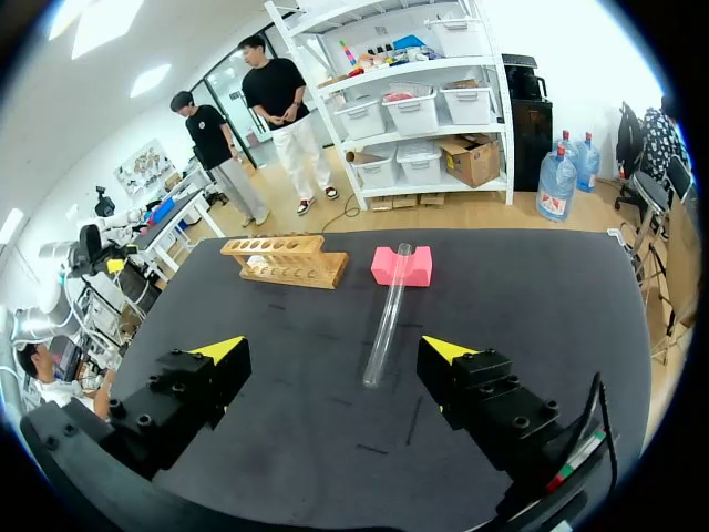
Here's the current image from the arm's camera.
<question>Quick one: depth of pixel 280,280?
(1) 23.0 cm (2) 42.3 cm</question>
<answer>(2) 42.3 cm</answer>
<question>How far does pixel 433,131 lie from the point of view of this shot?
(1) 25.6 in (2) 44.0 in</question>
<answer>(2) 44.0 in</answer>
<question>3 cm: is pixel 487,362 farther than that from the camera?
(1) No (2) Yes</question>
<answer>(2) Yes</answer>
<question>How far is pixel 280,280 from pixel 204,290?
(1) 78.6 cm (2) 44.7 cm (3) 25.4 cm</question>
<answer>(3) 25.4 cm</answer>
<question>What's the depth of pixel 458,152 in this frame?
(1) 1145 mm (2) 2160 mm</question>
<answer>(1) 1145 mm</answer>
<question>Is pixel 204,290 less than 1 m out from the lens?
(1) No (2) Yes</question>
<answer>(2) Yes</answer>
